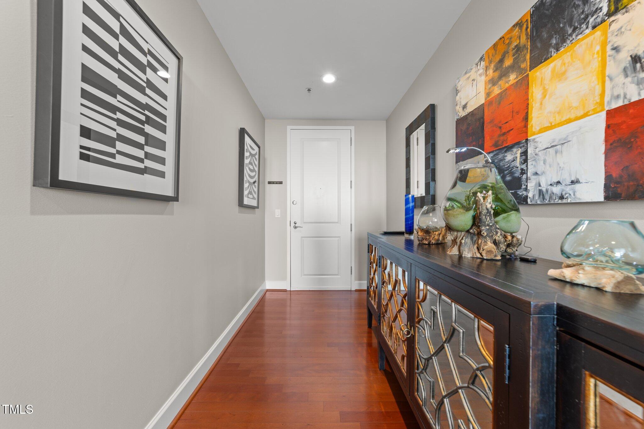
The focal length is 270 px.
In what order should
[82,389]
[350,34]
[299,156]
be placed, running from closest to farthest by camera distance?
[82,389], [350,34], [299,156]

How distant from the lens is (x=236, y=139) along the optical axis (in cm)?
250

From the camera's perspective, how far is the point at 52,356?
0.77 m

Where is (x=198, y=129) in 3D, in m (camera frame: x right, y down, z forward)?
(-0.78, -0.54, 1.69)

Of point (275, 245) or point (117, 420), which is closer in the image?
point (117, 420)

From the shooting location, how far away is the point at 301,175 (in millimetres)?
3781

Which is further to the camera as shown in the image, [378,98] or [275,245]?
[275,245]

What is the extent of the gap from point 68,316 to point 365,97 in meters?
3.05

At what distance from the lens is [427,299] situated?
1.01 meters

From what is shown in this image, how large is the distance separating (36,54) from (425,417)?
5.56ft

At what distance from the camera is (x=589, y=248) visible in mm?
659

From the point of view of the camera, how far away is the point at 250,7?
174 centimetres

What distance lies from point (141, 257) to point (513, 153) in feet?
5.71

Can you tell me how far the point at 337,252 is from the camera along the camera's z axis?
383 cm

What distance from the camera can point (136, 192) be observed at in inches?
42.8

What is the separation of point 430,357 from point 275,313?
87.1 inches

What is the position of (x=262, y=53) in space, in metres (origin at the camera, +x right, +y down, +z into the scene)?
(-0.50, -1.35, 2.24)

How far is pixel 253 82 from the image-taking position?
8.95 ft

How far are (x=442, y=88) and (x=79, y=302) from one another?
240 cm

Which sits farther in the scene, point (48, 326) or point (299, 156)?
point (299, 156)

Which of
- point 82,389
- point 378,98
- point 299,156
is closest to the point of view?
point 82,389

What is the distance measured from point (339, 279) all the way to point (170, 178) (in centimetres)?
291

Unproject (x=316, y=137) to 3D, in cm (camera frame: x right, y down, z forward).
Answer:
(-8, -110, 379)
